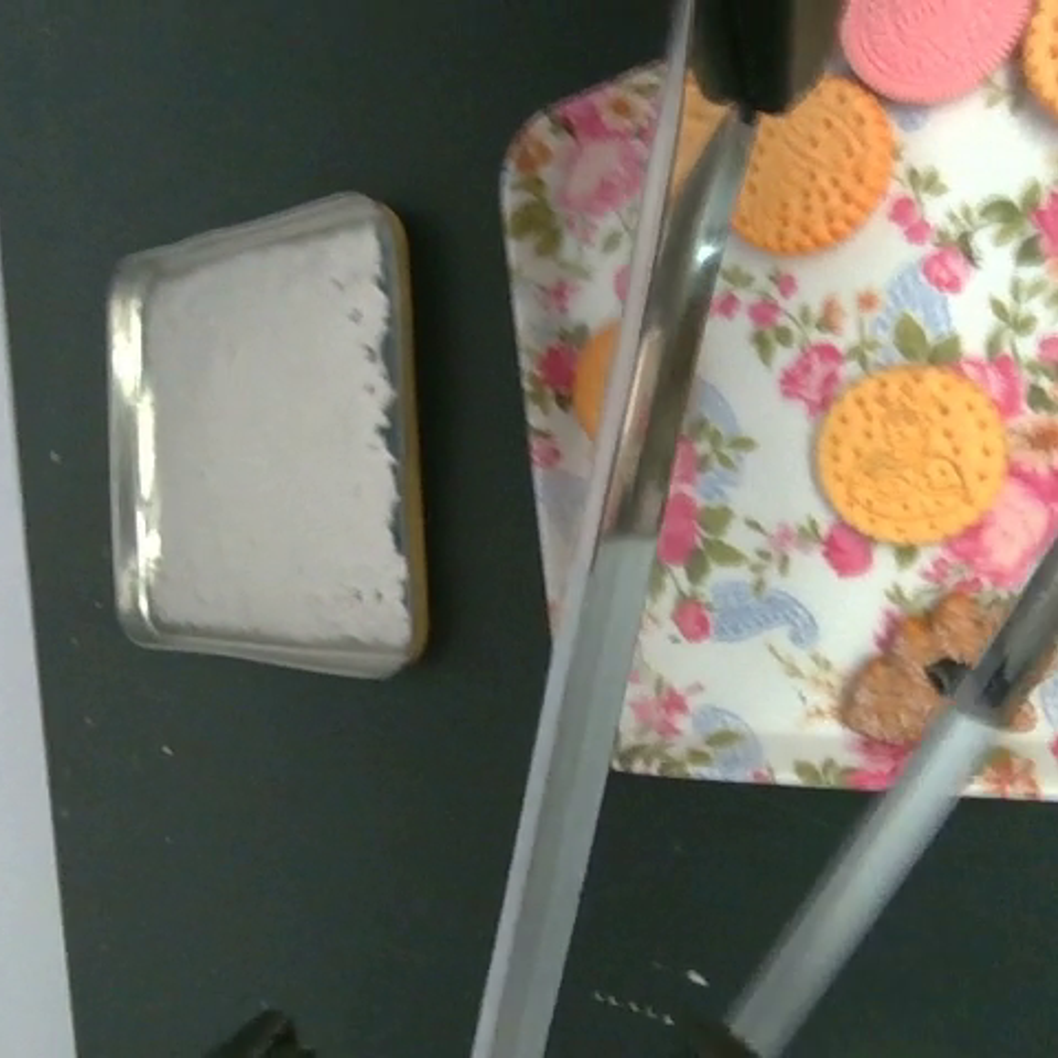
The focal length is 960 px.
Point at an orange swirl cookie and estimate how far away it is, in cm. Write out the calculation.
Pixel: (821, 166)
Endpoints: (796, 252), (846, 80)
Apparent size = √((846 - 796)² + (252 - 80)²) = 179 px
Physical size ≈ 4.6 cm
Depth = focal length · physical size / apparent size = 960 · 4.6 / 179 = 24.7 cm
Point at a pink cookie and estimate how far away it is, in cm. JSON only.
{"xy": [924, 45], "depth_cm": 24.1}
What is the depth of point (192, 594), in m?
0.45
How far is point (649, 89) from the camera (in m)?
0.29
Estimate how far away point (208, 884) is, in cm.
46.6
